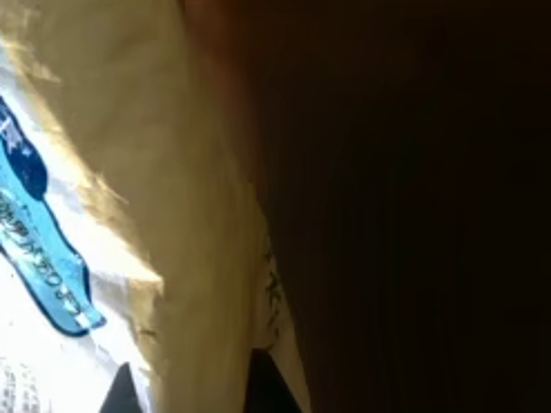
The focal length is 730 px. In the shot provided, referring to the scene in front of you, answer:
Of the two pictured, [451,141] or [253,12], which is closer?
[451,141]

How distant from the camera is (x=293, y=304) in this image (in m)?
0.17

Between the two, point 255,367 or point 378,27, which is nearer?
point 255,367

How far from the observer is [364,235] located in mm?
153

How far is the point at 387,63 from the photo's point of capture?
0.14 m

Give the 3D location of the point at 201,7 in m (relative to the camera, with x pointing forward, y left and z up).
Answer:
(0.191, 0.020, 0.053)

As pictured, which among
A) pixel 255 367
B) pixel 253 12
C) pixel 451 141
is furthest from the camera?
pixel 253 12

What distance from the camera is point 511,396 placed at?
0.428ft

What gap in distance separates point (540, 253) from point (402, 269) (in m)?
0.03

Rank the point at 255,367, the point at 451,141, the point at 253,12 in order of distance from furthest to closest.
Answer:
the point at 253,12, the point at 451,141, the point at 255,367

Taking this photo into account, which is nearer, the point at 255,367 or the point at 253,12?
the point at 255,367

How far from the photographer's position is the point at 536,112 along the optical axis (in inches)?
4.84

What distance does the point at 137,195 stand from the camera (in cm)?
8.1

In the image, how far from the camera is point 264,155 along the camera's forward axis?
0.575ft

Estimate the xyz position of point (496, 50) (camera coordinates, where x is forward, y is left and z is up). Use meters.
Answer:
(0.127, -0.037, 0.027)

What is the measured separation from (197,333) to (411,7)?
8.7cm

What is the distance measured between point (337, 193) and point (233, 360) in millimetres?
81

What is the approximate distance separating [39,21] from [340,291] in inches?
3.78

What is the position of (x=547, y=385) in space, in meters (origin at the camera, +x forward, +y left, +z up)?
(0.125, -0.043, -0.028)

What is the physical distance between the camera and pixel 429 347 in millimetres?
142

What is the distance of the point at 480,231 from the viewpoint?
0.13m

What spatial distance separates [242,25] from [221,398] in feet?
0.39

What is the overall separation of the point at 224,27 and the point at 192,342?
0.405ft
